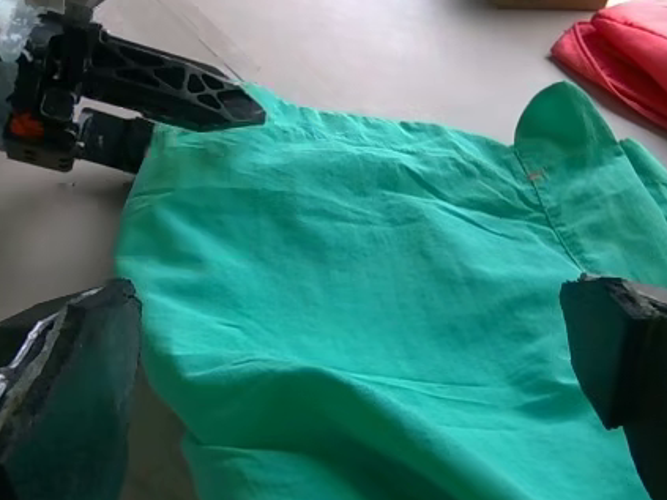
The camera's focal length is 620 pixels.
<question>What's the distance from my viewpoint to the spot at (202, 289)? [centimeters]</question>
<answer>23.7</answer>
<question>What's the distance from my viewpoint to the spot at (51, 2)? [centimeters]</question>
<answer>26.3</answer>
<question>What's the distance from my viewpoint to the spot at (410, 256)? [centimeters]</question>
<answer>27.9</answer>
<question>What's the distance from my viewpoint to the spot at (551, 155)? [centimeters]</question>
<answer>33.8</answer>
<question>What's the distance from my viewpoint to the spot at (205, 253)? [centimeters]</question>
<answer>24.7</answer>
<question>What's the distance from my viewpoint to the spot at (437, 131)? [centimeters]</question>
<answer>34.8</answer>
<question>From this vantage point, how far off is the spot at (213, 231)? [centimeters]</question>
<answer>26.2</answer>
